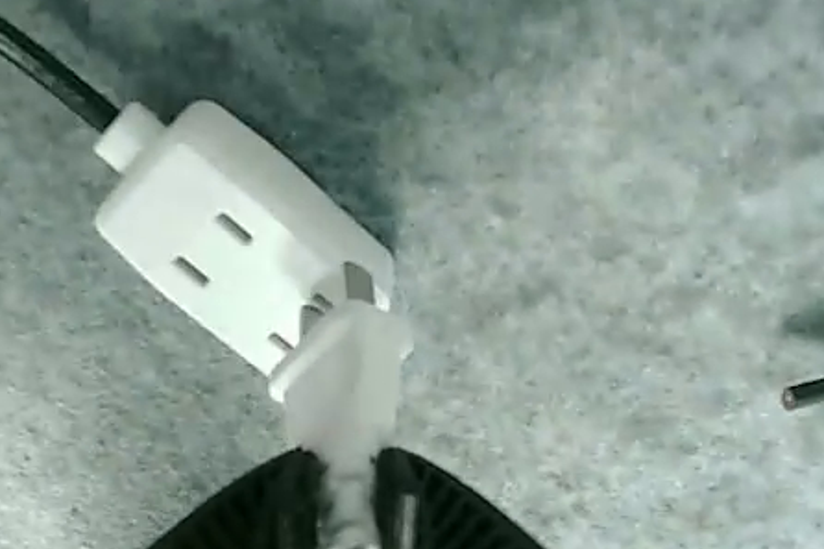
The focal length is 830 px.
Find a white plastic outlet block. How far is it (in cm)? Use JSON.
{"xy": [218, 220], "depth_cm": 14.1}
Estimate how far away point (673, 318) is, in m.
0.164
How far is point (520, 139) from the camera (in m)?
0.147
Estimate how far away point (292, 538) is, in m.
0.109
